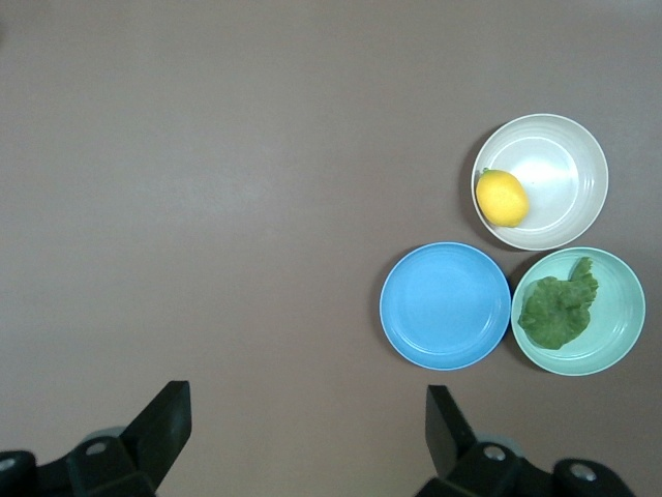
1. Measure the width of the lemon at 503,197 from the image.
Something like 2.7 inches.
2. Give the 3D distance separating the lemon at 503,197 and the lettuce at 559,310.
That's roughly 8.1 inches.
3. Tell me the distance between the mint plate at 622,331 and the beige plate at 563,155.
11.2 inches or so.
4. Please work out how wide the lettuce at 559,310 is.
Close to 5.1 inches.
